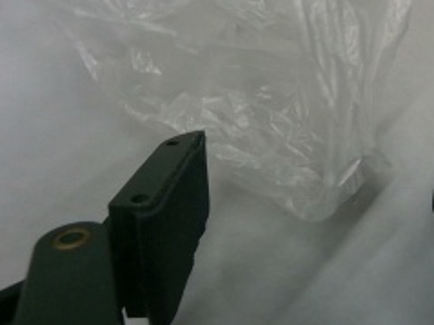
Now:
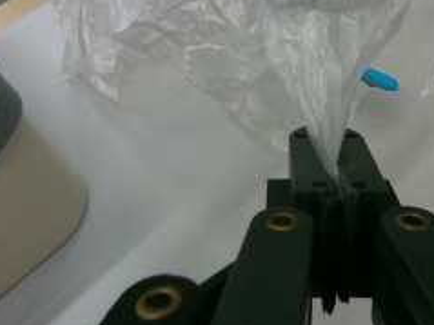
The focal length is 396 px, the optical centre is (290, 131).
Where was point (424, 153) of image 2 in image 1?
out of view
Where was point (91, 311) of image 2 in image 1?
out of view
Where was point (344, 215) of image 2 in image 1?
on the gripper
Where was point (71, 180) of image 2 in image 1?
out of view
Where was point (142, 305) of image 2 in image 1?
on the gripper
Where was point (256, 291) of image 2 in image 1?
on the gripper
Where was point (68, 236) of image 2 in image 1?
out of view
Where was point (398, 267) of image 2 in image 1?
on the gripper
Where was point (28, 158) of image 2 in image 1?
out of view
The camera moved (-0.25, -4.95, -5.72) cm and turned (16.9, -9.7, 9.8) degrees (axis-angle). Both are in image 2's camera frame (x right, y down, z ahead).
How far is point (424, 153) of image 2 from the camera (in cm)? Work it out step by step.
In image 1: out of view, so can't triangulate
Estimated depth ≈ 21.9 cm
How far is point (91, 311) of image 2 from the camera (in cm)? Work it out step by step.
In image 1: out of view, so can't triangulate
Estimated depth ≈ 19.0 cm
